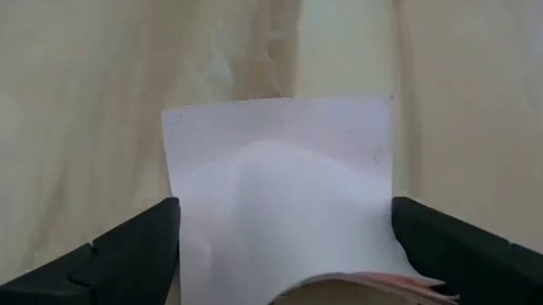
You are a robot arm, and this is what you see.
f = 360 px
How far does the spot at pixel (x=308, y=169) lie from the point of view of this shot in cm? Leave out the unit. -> 11.2
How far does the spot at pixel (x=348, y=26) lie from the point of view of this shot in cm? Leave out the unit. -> 14.6
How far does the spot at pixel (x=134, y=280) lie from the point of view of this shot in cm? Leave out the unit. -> 7.3
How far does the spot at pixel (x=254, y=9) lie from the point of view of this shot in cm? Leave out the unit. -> 14.6
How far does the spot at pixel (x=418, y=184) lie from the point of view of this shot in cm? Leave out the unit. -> 11.6
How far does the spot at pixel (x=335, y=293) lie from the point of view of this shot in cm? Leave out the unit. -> 9.8
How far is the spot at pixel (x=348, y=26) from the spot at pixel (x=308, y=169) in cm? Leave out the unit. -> 6.8
